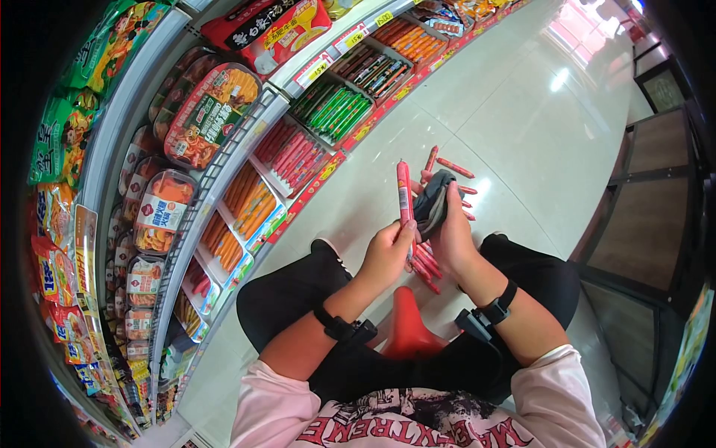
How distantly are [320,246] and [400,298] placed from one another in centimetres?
36.6

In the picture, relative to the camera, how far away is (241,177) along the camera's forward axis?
0.713 metres

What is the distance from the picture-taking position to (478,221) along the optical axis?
862 millimetres

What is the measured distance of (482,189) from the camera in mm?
851

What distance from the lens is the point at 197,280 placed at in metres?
0.805

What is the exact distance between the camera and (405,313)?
2.419 ft

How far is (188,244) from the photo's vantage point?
0.437 metres

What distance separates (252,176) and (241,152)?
1.119 ft

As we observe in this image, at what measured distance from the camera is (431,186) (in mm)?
356

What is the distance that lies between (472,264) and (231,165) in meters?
0.490

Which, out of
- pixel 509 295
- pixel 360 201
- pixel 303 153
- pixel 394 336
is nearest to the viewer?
pixel 509 295

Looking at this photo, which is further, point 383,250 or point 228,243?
point 228,243

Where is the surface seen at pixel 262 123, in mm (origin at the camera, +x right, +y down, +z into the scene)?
(-222, -219, 390)

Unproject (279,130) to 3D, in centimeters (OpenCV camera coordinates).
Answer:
(-33.2, -36.7, 72.3)

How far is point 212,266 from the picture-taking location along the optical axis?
2.461 feet

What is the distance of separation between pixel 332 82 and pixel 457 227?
64.5 centimetres

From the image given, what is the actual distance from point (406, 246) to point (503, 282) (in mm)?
165

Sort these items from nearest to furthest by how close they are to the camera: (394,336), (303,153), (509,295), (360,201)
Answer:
(509,295) → (394,336) → (303,153) → (360,201)

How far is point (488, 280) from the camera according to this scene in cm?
30.3

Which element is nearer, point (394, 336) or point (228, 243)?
point (394, 336)

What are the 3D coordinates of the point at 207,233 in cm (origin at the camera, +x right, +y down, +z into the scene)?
(-66.9, 0.5, 75.7)

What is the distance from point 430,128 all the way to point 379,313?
0.791 meters

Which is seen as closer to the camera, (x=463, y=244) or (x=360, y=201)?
(x=463, y=244)
